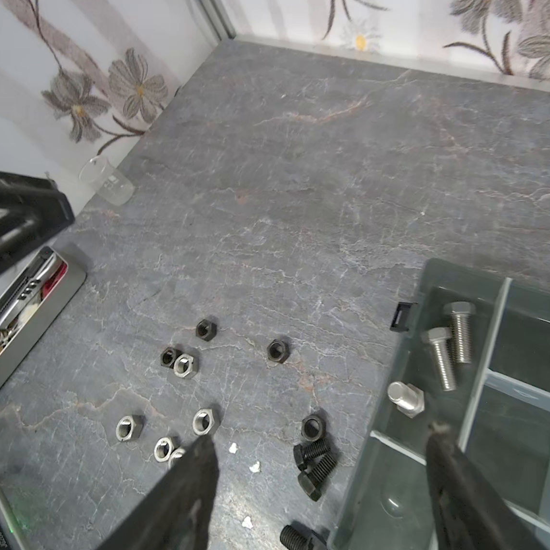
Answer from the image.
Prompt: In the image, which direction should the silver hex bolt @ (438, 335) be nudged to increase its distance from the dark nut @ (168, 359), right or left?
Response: right

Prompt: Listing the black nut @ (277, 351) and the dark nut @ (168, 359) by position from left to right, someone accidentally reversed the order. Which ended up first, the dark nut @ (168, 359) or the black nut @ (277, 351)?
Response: the black nut

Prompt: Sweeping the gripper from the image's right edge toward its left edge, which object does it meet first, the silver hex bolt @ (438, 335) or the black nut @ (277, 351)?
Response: the silver hex bolt

